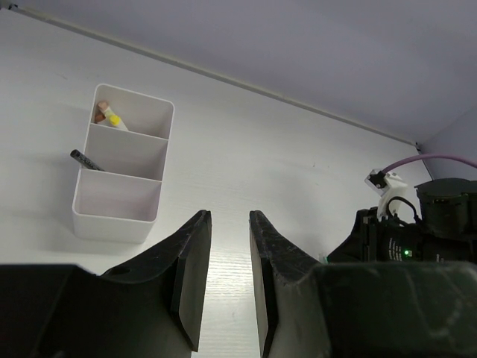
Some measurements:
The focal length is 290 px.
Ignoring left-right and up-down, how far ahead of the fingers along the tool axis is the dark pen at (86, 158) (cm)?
15.4 centimetres
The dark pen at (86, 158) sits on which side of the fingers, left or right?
left
